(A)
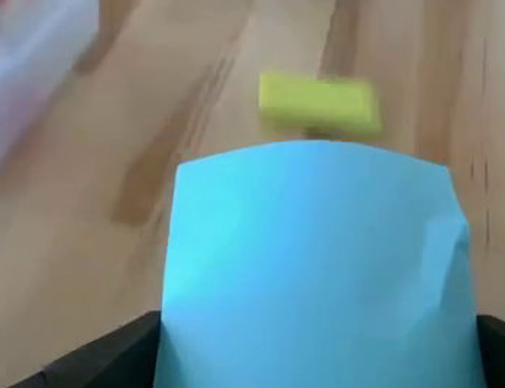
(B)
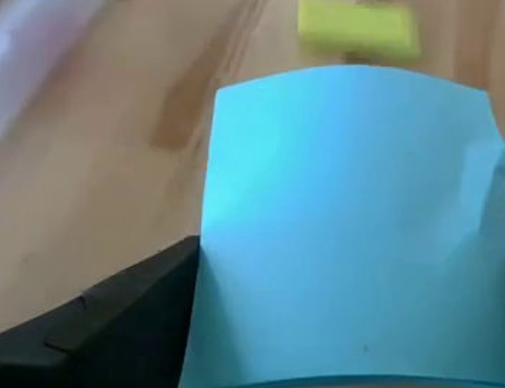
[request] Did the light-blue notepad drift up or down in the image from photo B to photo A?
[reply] Down
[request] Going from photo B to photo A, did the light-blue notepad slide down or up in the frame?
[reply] Down
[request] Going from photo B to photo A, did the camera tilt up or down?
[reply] Up
